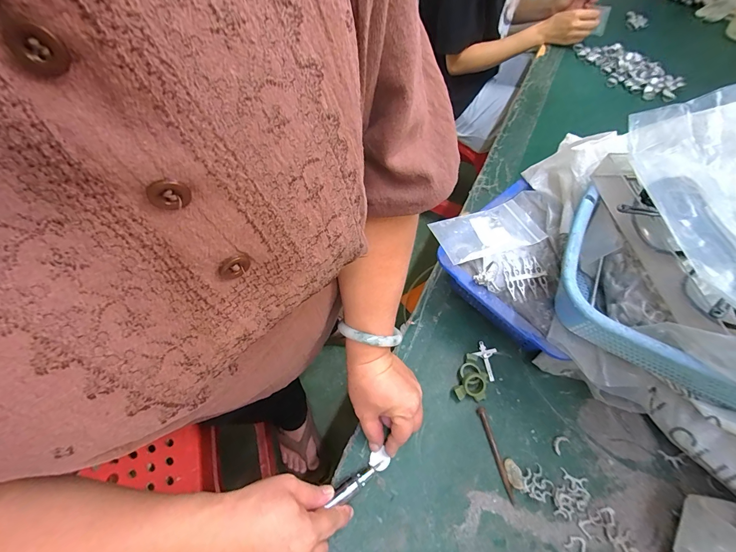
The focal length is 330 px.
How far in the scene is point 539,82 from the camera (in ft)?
2.549

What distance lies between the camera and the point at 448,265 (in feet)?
1.301

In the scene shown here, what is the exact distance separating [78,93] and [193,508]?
282 millimetres

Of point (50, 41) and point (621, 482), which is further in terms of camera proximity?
point (621, 482)

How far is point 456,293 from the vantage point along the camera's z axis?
0.466m

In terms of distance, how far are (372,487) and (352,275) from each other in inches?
8.88

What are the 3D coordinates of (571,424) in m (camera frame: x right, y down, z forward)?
(0.236, 0.173, 0.383)

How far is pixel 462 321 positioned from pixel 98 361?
40.1cm

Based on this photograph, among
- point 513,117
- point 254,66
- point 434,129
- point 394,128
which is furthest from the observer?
point 513,117

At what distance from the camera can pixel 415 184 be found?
0.228 m

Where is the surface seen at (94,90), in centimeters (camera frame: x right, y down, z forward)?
(-7.8, -5.3, 9.4)

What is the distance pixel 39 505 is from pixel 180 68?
0.916 ft

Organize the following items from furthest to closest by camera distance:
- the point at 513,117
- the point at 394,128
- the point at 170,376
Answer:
the point at 513,117 → the point at 394,128 → the point at 170,376

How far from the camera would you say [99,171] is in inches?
3.90

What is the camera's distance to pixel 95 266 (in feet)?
0.375

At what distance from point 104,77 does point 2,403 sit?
10.6 cm

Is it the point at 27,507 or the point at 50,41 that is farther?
the point at 27,507

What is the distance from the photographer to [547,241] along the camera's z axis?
402 mm

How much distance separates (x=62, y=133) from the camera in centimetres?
9.3

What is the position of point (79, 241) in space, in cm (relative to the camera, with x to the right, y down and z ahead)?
(-9.6, -1.1, 10.9)

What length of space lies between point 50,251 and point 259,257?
66 mm

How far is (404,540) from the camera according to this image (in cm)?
32.3

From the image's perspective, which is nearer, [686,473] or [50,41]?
[50,41]
